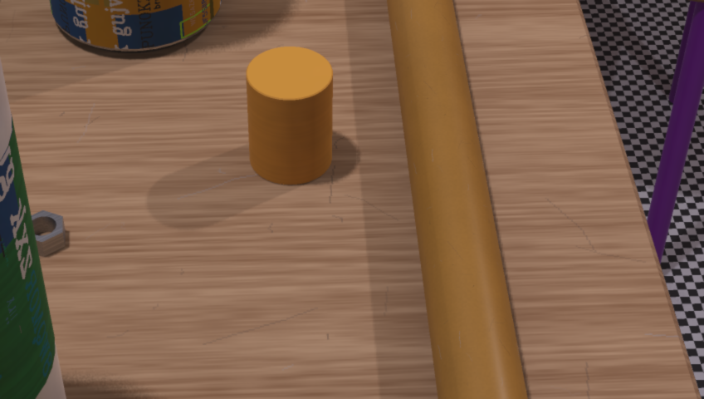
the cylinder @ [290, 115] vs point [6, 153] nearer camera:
point [6, 153]
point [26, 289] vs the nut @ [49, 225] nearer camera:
point [26, 289]
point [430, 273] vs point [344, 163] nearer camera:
point [430, 273]
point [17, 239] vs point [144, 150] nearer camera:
point [17, 239]
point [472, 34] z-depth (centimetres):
53
